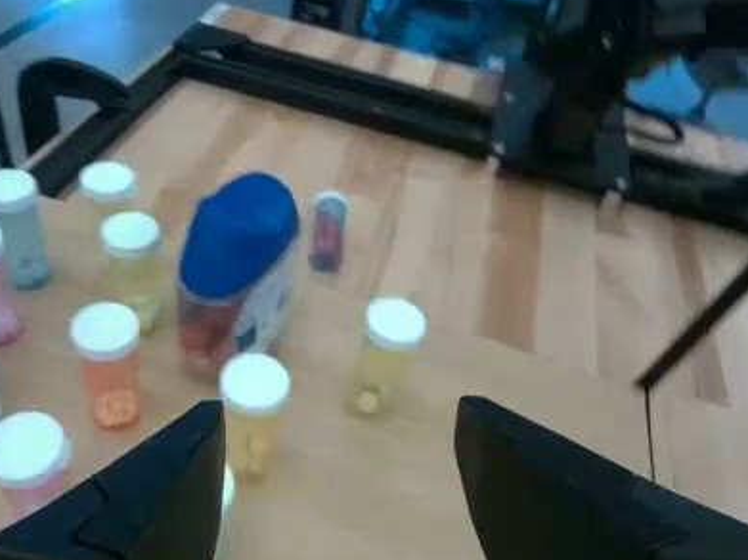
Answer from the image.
In camera-relative terms, what left/right, up/down and forward/back movement carries the white cap at (23, 448) to the position of the pale yellow white-capped bottle at (395, 316)? Give it in meters. A rough figure will do. Positive means right and down and forward.
Answer:
[+0.14, -0.04, +0.06]
Would you say the pale yellow white-capped bottle is narrower than 0.037 metres?
Answer:
Yes.
